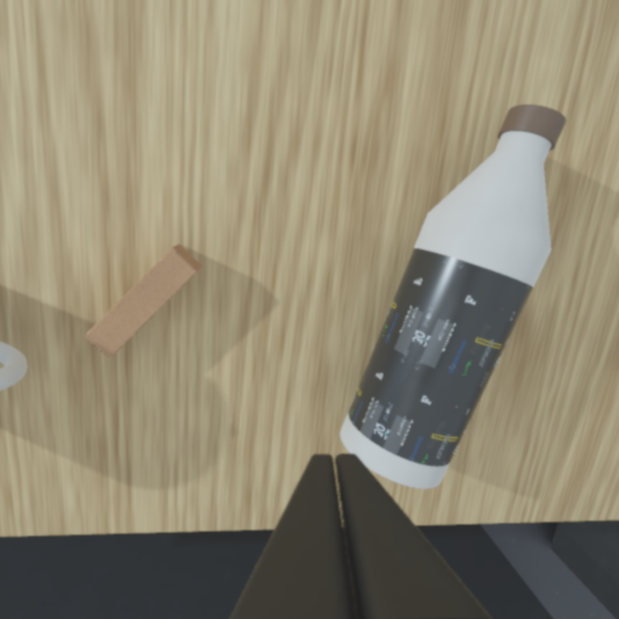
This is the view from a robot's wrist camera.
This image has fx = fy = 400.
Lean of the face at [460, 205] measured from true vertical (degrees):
22
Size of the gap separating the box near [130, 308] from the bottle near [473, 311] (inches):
4.5
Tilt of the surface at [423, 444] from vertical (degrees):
84
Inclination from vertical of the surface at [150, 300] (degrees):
90
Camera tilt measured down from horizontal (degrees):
74
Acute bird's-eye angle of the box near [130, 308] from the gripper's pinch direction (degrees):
42
